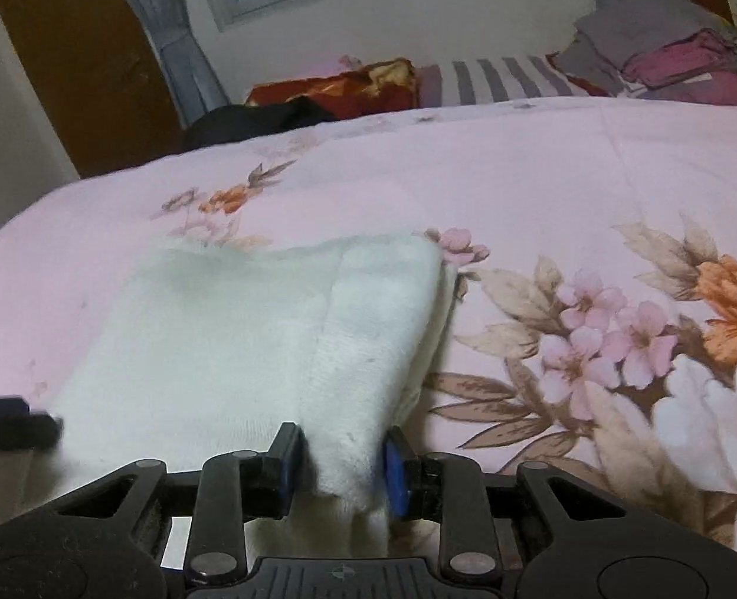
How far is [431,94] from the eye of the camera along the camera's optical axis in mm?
1297

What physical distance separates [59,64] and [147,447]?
245.2 centimetres

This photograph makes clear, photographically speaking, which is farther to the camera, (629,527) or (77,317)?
(77,317)

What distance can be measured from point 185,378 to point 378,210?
186 mm

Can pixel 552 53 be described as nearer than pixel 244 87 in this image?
Yes

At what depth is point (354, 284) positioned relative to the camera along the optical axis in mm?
187

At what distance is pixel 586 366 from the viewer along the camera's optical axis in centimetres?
17.4

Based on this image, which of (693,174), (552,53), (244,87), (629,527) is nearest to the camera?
(629,527)

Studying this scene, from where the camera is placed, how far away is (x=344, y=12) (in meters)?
1.51

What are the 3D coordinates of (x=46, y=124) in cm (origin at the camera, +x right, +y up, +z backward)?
(-178.3, 103.5, -184.6)

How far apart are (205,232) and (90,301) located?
11.2 cm

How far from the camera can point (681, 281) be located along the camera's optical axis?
19.3 cm

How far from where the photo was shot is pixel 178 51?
4.966 feet

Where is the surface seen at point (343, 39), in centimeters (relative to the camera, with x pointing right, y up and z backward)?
(-8.7, 106.9, -157.9)

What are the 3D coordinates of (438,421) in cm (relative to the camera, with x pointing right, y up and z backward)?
(2.8, -4.9, -17.1)

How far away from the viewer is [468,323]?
20.6 cm

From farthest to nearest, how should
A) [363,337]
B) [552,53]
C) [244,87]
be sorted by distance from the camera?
[244,87]
[552,53]
[363,337]

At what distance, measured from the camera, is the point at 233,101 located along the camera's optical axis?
177.2 centimetres

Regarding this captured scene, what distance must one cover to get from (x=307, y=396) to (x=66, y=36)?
7.879 ft

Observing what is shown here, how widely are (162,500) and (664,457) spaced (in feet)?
0.55

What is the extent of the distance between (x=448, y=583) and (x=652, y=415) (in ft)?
0.47

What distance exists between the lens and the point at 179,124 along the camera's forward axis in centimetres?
182.7

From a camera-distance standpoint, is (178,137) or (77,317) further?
(178,137)
